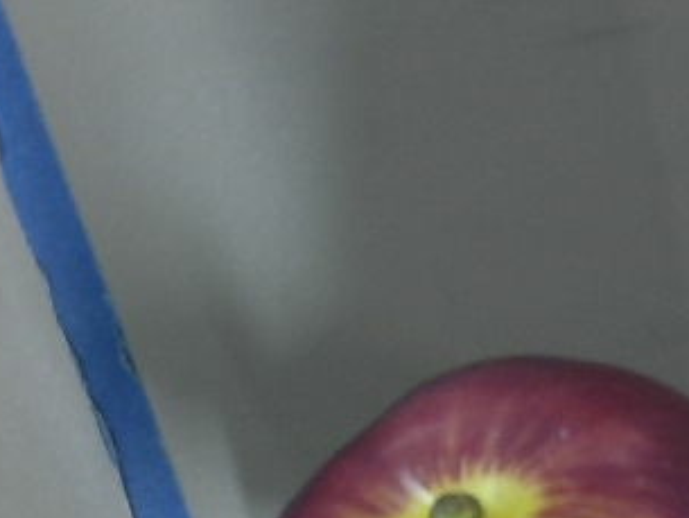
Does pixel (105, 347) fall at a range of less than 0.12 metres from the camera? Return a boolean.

False

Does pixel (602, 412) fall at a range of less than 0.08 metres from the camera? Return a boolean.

False

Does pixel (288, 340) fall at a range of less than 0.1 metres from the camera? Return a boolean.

False

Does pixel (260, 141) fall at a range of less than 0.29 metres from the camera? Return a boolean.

True

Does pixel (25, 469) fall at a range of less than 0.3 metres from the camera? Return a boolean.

True

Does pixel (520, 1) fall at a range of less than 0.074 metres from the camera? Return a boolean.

False

